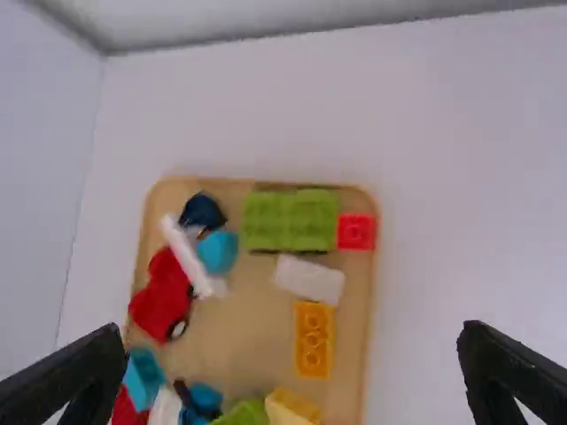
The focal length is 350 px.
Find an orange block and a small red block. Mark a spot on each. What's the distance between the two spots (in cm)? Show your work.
Orange block: at (314, 339), depth ≈ 30.5 cm
Small red block: at (356, 231), depth ≈ 30.4 cm
Offset in the image plane ≈ 10.2 cm
Depth offset = 30.5 - 30.4 = 0.1 cm
Straight-line distance = sqrt(offset in the image plane^2 + depth offset^2) = sqrt(10.2^2 + 0.1^2) = 10.2 cm
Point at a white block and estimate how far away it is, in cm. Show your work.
Pixel: (307, 279)
Edge pixels: (276, 270), (342, 290)
Span in the image = sqrt((342 - 276)^2 + (290 - 270)^2) = 69 px
True span ≈ 6.5 cm
Distance from the camera = focal length * true span / span in the image = 350 * 6.5 / 69 = 33.0 cm
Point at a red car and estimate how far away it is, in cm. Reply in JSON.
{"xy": [164, 297], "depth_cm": 35.4}
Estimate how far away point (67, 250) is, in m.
0.443
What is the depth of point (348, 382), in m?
0.310
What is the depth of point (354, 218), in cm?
30.5
